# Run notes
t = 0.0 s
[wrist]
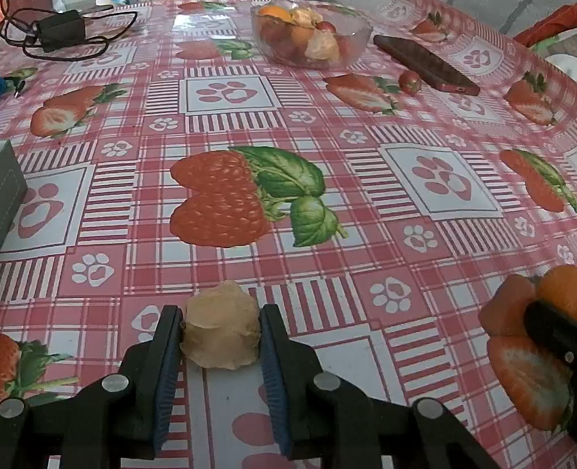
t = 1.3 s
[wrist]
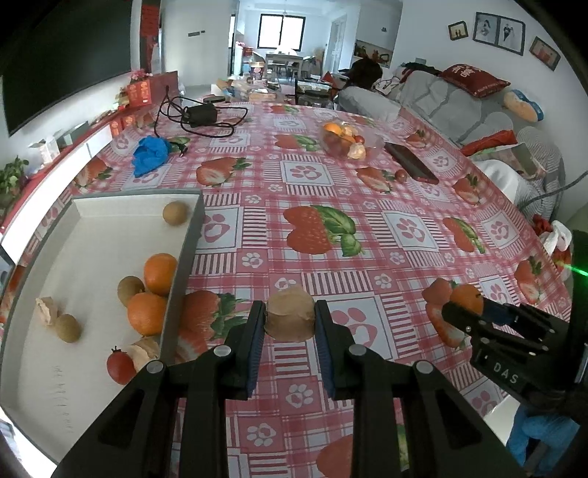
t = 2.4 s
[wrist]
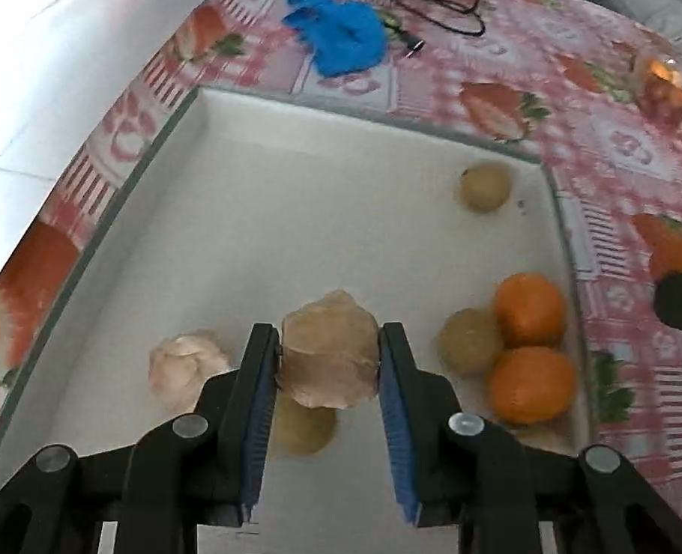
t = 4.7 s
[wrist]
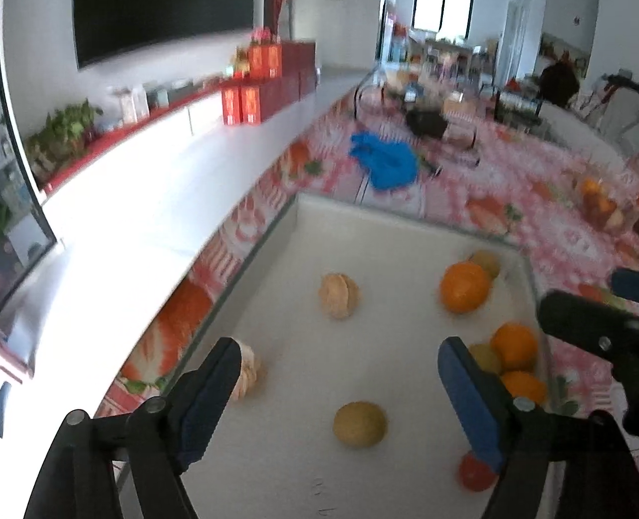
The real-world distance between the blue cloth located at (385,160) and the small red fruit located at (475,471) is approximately 0.35 metres.
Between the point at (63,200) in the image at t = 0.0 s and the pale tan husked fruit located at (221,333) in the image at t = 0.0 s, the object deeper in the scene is the point at (63,200) in the image at t = 0.0 s.
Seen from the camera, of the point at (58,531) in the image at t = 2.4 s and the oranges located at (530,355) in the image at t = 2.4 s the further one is the oranges located at (530,355) in the image at t = 2.4 s.
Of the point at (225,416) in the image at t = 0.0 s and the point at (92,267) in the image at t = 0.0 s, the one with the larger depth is the point at (92,267) in the image at t = 0.0 s.
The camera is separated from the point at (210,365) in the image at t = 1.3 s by 0.07 metres.
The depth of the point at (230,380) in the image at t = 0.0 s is 0.11 metres.
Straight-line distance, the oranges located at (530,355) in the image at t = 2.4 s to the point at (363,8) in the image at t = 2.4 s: 0.31 metres.
